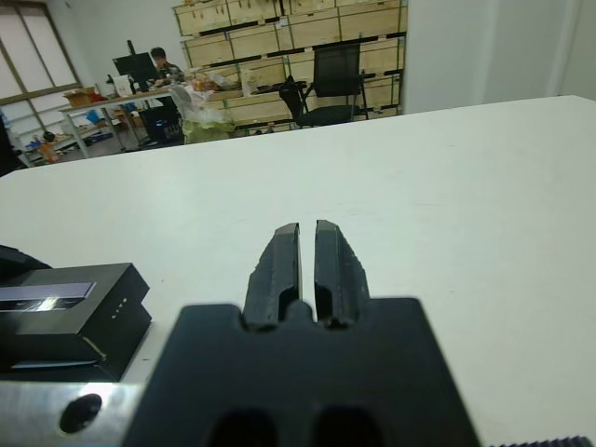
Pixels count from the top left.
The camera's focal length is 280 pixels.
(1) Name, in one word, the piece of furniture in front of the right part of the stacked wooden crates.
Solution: Chair
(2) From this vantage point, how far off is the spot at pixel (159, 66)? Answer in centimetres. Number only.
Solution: 338.4
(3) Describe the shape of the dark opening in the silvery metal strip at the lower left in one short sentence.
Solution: It is round.
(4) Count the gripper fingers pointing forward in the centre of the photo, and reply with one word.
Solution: Two
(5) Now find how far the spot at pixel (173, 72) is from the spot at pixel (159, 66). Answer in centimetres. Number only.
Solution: 20.3
